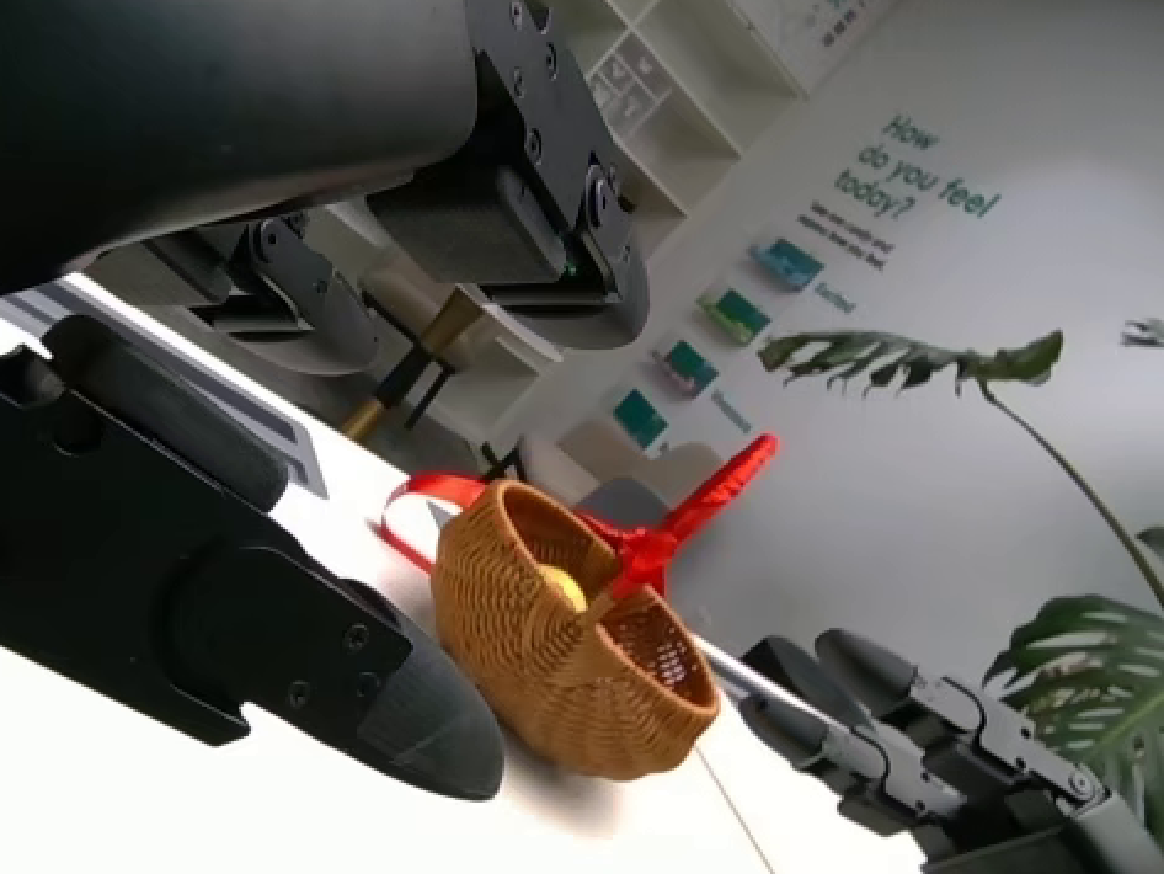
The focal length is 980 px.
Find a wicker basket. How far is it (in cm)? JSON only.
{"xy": [606, 685], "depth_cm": 48.4}
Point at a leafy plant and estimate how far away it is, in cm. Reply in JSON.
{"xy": [1130, 690], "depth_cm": 136.9}
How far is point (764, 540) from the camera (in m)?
3.093
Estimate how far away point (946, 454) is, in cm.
280.1
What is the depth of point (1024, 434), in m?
2.676
